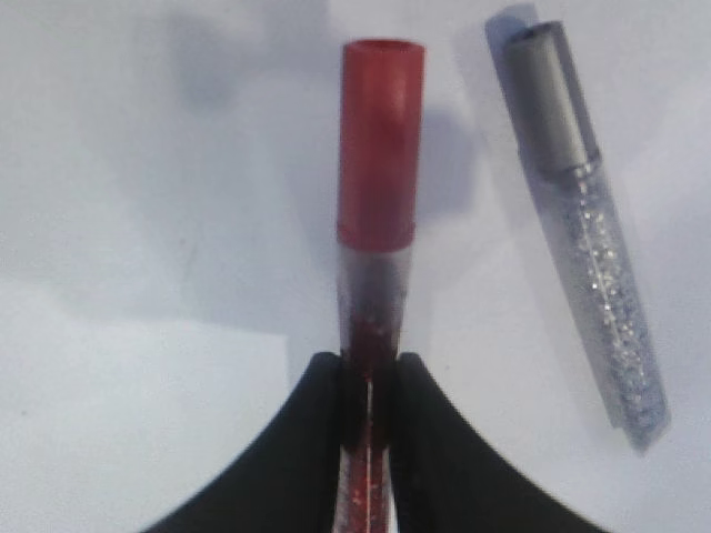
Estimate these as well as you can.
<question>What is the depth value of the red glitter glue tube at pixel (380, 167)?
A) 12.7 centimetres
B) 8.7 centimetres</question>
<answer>B)</answer>
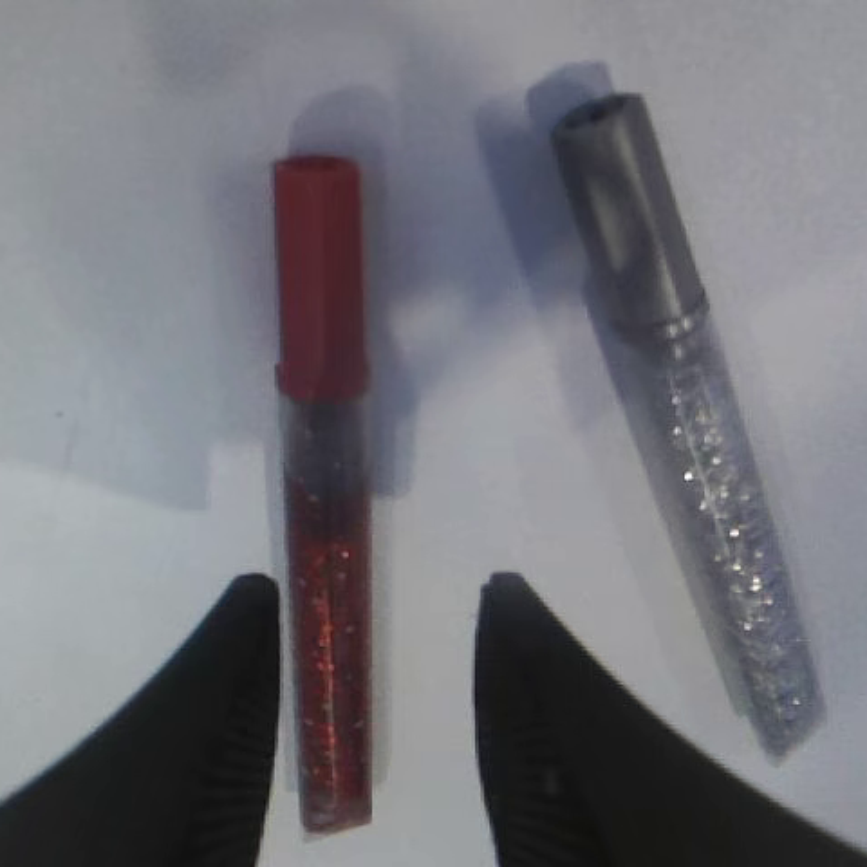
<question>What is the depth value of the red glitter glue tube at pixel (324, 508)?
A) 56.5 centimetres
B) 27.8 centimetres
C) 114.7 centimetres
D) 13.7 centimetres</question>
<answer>D)</answer>
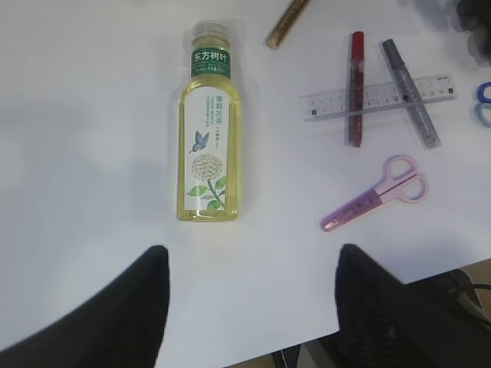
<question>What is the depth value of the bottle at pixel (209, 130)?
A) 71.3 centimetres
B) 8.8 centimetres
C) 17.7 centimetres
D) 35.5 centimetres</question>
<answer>D)</answer>
